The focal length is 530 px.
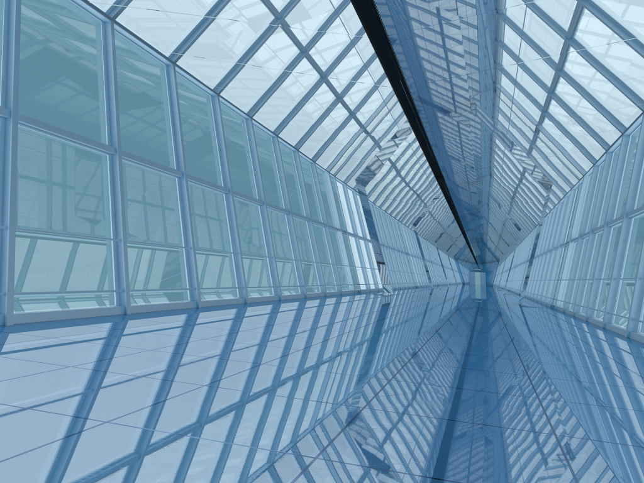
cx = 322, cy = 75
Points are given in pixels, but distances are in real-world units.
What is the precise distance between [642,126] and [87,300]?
3847 cm

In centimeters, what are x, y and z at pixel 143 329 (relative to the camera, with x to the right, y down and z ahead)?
(-191, 272, 570)

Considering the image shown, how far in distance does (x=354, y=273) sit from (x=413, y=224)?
18.2 ft

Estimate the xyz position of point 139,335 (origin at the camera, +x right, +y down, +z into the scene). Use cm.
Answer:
(-181, 257, 526)

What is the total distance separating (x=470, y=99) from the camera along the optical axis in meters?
9.52

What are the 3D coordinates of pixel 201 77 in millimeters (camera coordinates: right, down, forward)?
(-2573, 45, 11377)

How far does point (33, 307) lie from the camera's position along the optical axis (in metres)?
39.8

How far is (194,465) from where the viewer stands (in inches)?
79.2

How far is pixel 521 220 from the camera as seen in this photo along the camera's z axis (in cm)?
3116

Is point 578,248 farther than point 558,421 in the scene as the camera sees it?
Yes

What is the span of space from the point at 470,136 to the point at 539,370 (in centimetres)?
733

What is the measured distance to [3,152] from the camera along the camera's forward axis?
6.11 m

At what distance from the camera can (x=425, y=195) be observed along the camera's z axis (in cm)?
2071

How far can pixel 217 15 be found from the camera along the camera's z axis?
7.49 meters

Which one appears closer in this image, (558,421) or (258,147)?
(558,421)

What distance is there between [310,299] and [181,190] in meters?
5.95

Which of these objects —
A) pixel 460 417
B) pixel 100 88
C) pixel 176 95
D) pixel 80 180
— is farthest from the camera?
pixel 100 88

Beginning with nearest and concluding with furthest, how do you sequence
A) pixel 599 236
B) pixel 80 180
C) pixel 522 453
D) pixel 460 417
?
pixel 522 453, pixel 460 417, pixel 599 236, pixel 80 180

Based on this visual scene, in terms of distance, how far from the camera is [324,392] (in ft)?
11.0

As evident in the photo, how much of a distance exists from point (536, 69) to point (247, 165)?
29.4m

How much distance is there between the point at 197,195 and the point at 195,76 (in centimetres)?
2650

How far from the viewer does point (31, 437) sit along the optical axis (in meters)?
2.19

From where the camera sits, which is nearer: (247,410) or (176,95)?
(247,410)
